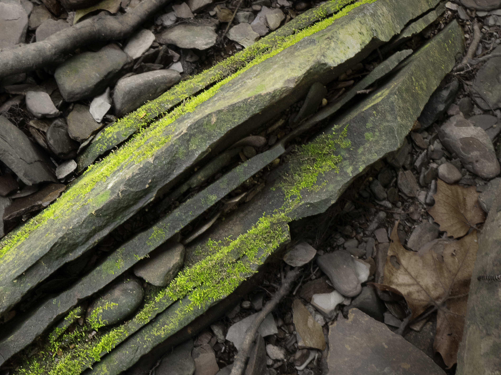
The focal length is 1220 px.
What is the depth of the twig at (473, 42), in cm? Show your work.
Opposite edges: (478, 22), (464, 64)
Real span ≈ 5.4 cm
Apparent span = √((478 − 464)² + (64 − 22)²) = 44 px
Depth = focal length × real span ÷ apparent span = 1220 × 5.4 ÷ 44 = 149.7 cm
